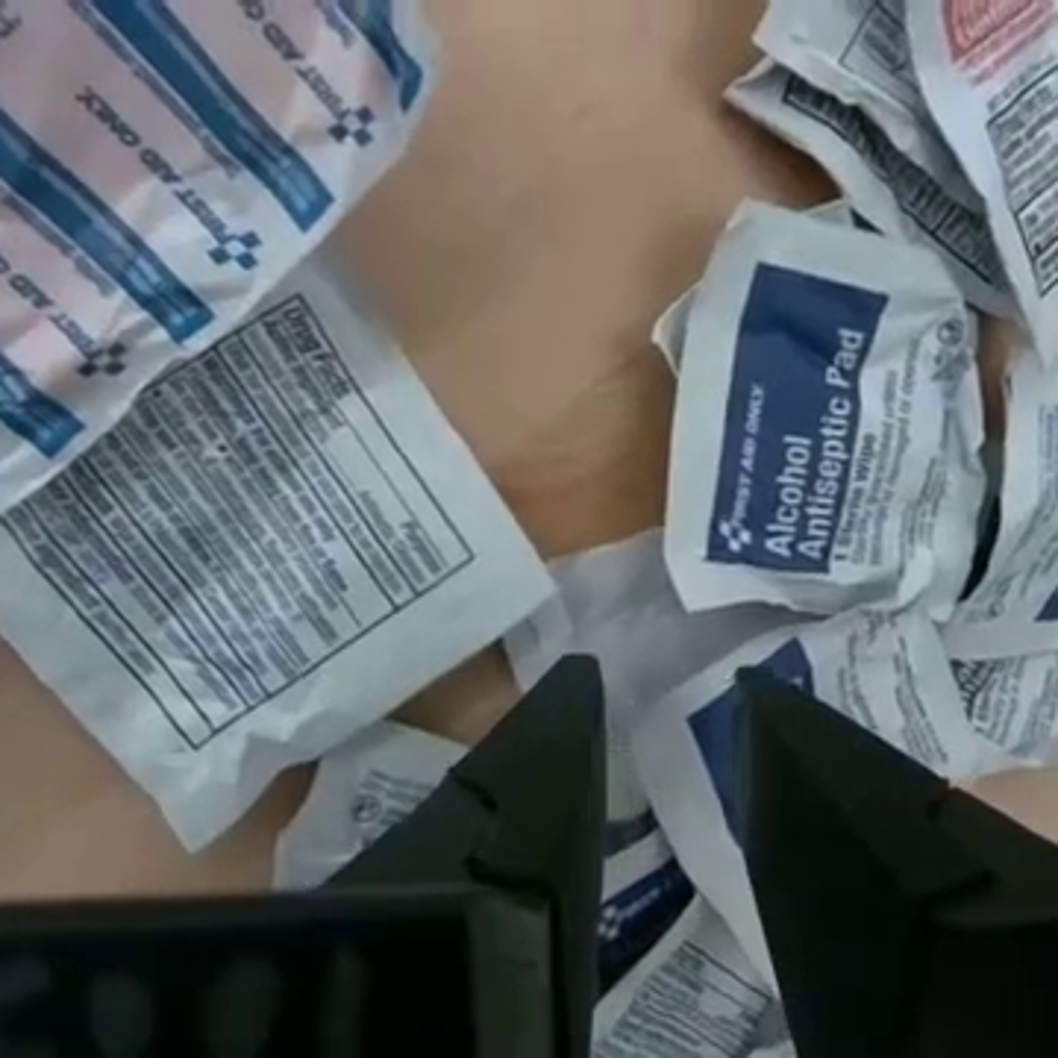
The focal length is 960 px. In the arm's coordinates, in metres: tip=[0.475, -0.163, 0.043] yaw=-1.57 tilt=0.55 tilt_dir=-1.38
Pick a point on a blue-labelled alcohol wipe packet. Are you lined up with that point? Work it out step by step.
Blue-labelled alcohol wipe packet: pixel (824, 439)
Where the gripper would land: (606, 660)
Offset right in the picture ≈ 0.028 m
Offset up in the picture ≈ 0.028 m
Picture right, in the arm's axes = (cos(yaw), sin(yaw)) = (cos(-1.57), sin(-1.57)) = (0.001, -1.000)
Picture up, in the arm's axes = (-sin(yaw), cos(yaw)) = (1.000, 0.001)
Move = offset right × picture right + offset up × picture up = 0.028 × (0.001, -1.000) + 0.028 × (1.000, 0.001) = (0.028, -0.028) m
Goal = tip + move = (0.475, -0.163) + (0.028, -0.028) = (0.503, -0.191) m
Distance to move = √(0.028² + (-0.028)²) = 0.040 m
Lined up (within 0.02 m)? 0.040 ≥ 0.02, so no
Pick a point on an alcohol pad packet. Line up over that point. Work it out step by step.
Alcohol pad packet: pixel (268, 559)
Where the gripper would land: (606, 660)
Offset right in the picture ≈ -0.040 m
Offset up in the picture ≈ 0.018 m
Picture right, in the arm's axes = (cos(yaw), sin(yaw)) = (cos(-1.57), sin(-1.57)) = (0.001, -1.000)
Picture up, in the arm's axes = (-sin(yaw), cos(yaw)) = (1.000, 0.001)
Move = offset right × picture right + offset up × picture up = -0.040 × (0.001, -1.000) + 0.018 × (1.000, 0.001) = (0.018, 0.040) m
Goal = tip + move = (0.475, -0.163) + (0.018, 0.040) = (0.493, -0.123) m
Distance to move = √(0.018² + 0.040²) = 0.044 m
Lined up before moving (within 0.02 m)? 0.044 ≥ 0.02, so no
